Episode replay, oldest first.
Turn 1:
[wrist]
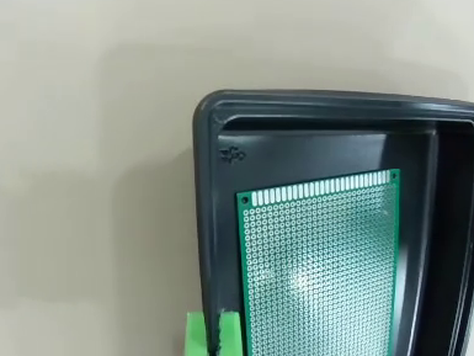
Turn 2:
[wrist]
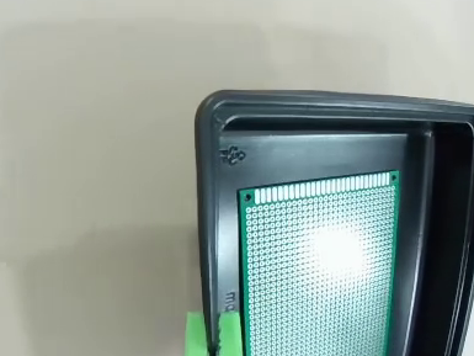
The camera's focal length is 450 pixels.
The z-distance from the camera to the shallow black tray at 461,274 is 0.174 m.
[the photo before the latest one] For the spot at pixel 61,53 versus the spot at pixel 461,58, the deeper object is the spot at pixel 461,58.
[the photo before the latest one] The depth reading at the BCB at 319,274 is 0.171 m.
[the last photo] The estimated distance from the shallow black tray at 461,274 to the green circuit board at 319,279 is 0.065 m.
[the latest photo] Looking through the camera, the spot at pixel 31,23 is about 0.174 m away.
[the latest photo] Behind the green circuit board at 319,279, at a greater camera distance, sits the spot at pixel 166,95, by 0.036 m.
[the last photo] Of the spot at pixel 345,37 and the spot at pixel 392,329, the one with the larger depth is the spot at pixel 345,37.
